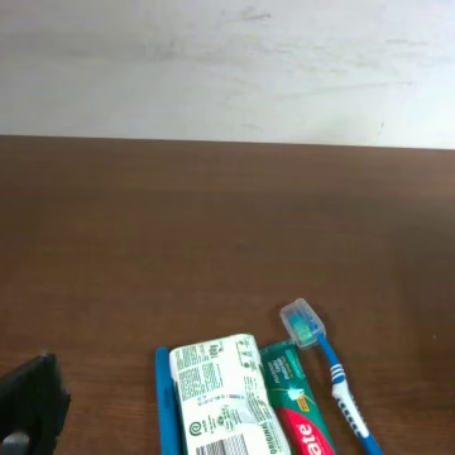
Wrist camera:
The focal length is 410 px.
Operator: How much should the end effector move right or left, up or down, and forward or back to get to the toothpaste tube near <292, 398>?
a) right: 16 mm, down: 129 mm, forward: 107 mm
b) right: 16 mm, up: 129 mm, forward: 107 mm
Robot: a
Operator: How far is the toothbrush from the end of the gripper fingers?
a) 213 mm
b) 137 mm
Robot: a
